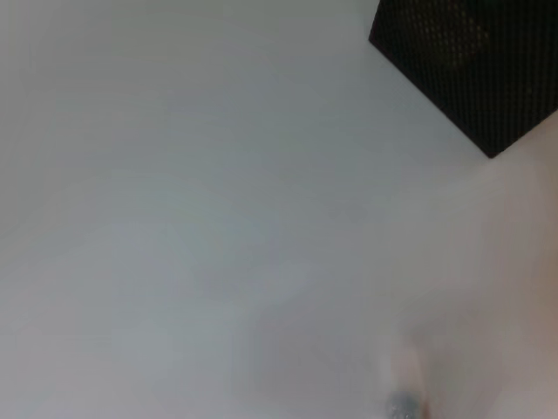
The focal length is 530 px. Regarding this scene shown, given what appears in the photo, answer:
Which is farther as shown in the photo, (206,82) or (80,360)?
(206,82)

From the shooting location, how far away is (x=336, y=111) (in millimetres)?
213

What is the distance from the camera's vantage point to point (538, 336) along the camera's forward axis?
7.70 inches

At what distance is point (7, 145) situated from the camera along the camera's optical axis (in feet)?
0.684

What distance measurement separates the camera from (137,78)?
0.705 ft

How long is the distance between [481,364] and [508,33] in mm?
114

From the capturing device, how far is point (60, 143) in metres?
0.209

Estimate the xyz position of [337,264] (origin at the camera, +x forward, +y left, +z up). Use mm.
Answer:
(200, -20, -20)

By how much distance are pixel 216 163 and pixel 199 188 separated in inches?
0.48

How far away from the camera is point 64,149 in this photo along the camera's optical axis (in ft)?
0.684

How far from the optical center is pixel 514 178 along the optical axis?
0.208 metres

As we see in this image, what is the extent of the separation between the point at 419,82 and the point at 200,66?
0.088 meters

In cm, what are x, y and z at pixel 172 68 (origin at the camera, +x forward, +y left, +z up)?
(21.6, 4.6, 5.8)

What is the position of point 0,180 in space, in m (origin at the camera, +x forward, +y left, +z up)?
(0.206, 0.110, 0.012)

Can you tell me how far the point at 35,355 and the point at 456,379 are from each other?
152 mm

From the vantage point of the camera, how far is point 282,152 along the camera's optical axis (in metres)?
0.209

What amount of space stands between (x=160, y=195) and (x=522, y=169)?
0.142 meters

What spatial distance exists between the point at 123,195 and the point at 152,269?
1.23 inches

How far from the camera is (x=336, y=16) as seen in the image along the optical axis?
0.728 ft
